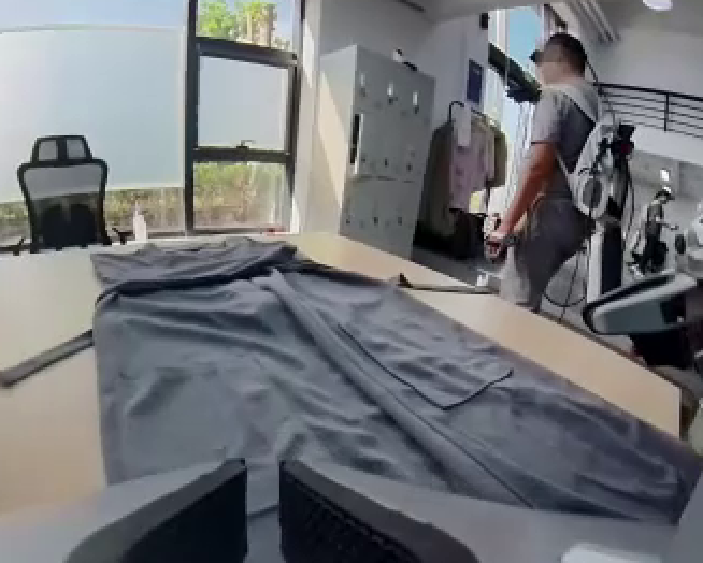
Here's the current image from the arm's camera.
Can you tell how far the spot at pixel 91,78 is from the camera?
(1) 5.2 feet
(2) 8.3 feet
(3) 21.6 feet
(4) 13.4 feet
1

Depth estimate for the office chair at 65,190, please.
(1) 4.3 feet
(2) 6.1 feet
1

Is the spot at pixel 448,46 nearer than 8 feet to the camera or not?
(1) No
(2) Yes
1

